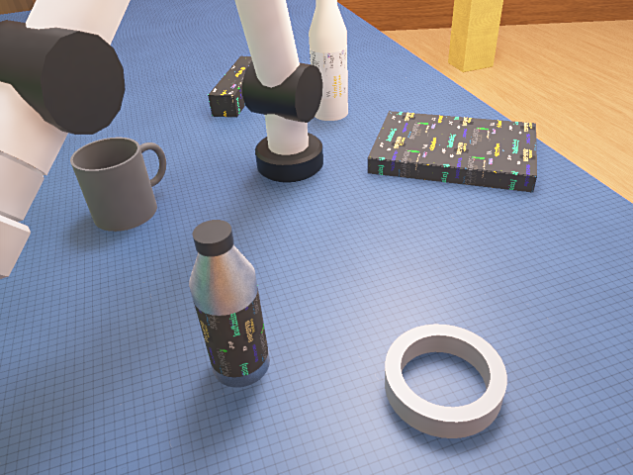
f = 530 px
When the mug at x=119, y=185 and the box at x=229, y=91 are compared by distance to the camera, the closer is the mug.
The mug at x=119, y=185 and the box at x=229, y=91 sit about 341 mm from each other.
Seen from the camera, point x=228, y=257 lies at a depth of 410 mm.
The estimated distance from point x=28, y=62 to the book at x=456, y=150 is 549 mm.
